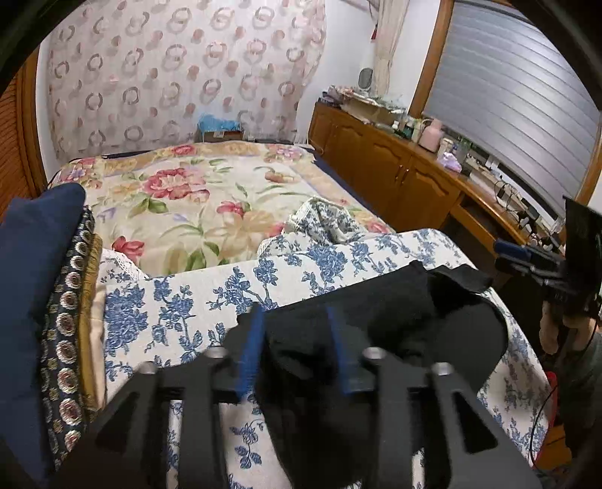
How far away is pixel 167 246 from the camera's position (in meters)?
0.54

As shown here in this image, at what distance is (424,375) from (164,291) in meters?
0.20

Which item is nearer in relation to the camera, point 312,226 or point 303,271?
point 303,271

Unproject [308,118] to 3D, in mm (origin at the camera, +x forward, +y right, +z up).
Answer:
(1831, 110, 1204)

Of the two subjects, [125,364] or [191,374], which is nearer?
[191,374]

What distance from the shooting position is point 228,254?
583mm

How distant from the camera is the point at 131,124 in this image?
1168 millimetres

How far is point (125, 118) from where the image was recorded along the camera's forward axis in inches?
43.63

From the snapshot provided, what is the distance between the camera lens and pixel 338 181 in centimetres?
111.1

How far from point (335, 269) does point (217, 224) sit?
499 mm

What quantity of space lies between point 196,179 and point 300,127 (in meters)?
1.39

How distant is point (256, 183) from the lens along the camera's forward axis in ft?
2.92

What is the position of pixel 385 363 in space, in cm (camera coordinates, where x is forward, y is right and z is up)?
(7.0, 3.1, -3.8)

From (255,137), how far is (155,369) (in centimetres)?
193.4

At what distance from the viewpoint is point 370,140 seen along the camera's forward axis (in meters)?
1.38

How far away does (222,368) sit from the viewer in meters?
0.07

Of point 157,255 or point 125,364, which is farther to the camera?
point 157,255

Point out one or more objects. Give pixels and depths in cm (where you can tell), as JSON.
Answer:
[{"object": "wooden cabinet", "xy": [395, 177], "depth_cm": 128.9}, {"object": "crumpled blue-patterned cloth", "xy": [324, 222], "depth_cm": 74.5}, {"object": "blue-flowered sheet", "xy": [181, 301], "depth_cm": 18.5}, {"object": "black garment", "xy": [395, 339]}]
